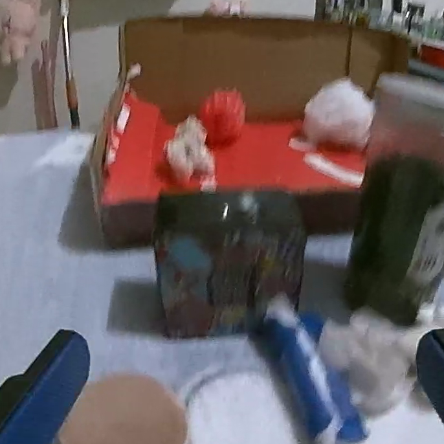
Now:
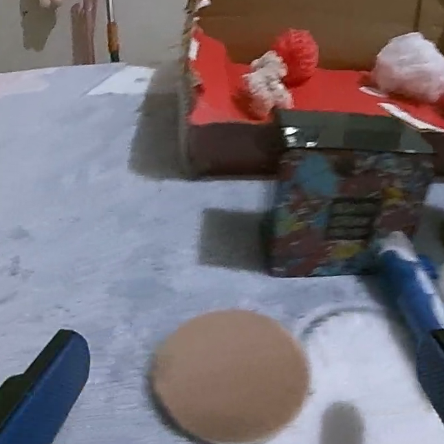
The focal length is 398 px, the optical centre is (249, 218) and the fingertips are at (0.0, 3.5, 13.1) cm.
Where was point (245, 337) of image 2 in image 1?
[135, 397]
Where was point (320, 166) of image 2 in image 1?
[190, 246]
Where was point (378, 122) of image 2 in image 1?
[251, 196]
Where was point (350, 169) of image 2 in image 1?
[219, 246]
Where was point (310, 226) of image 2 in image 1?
[194, 297]
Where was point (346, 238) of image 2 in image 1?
[231, 304]
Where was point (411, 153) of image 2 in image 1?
[277, 224]
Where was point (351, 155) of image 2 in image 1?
[218, 233]
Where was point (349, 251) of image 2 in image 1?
[236, 315]
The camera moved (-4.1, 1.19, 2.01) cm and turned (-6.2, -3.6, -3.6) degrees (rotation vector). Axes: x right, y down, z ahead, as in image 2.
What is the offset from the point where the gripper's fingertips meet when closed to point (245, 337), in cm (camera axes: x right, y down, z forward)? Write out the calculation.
Same point in image 1: (135, 397)
Lens distortion: too large to triangulate
Depth by eye ≈ 14.3 cm
Right of the camera = (x - centre x) × depth / focal length = (245 - 249) × 14.3 / 398 = -0.1 cm
Down from the camera = (y - centre y) × depth / focal length = (337 - 218) × 14.3 / 398 = 4.3 cm
From the fingertips = (right, down, depth) - fingertips = (-0.1, 4.3, 14.3) - (0.0, 3.5, 13.1) = (-0.1, 0.8, 1.2) cm
Between the fingers? maybe
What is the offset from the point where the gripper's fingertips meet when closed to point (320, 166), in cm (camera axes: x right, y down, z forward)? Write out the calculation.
Same point in image 1: (190, 246)
Lens distortion: small
Corrected for the turn = (190, 246) rotated by (6.2, 3.6, 3.6) degrees = (215, 200)
Parallax in x = 215 - 320 = -105 px
Pixels from centre = 215 - 249 = -34 px
Depth = (focal length × move right - pixels from centre × move ahead) / parallax = (398 × (-4.1) - (-34) × 2.01) / (-105) = (-1631.8 - (-68.34)) / (-105) = -1563.46 / (-105) = 14.9 cm
Right of the camera = (x - centre x) × depth / focal length = (320 - 249) × 14.9 / 398 = 2.7 cm
Down from the camera = (y - centre y) × depth / focal length = (166 - 218) × 14.9 / 398 = -1.9 cm
From the fingertips = (right, down, depth) - fingertips = (2.7, -1.9, 14.9) - (0.0, 3.5, 13.1) = (2.7, -5.4, 1.8) cm
Between the fingers? no
